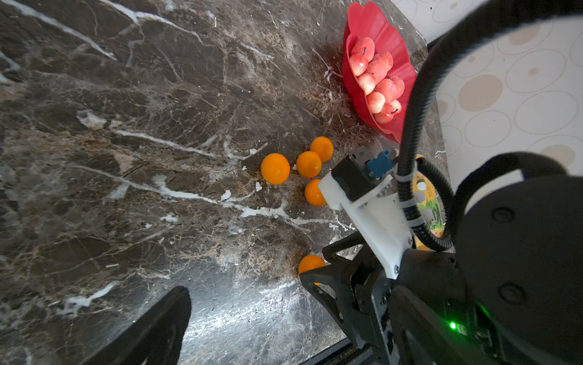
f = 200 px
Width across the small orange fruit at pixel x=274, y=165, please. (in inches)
1.3 in
